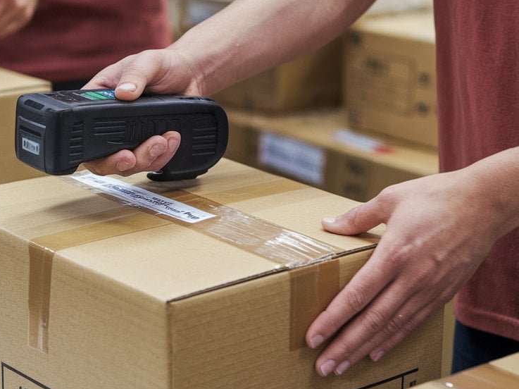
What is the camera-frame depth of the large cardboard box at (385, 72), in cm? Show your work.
Edges: (423, 11), (424, 148)
Actual size parallel to the image plane ≈ 20.6 cm
Size in pixels = sqrt((424 - 423)^2 + (148 - 11)^2) = 137 px
Focal length ≈ 1700 px
Distance = focal length * actual size / size in pixels = 1700 * 20.6 / 137 = 255.6 cm
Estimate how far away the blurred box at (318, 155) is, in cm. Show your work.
Edges: (228, 111), (426, 175)
Actual size parallel to the image plane ≈ 32.5 cm
Size in pixels = sqrt((426 - 228)^2 + (175 - 111)^2) = 208 px
Distance = focal length * actual size / size in pixels = 1700 * 32.5 / 208 = 265.6 cm
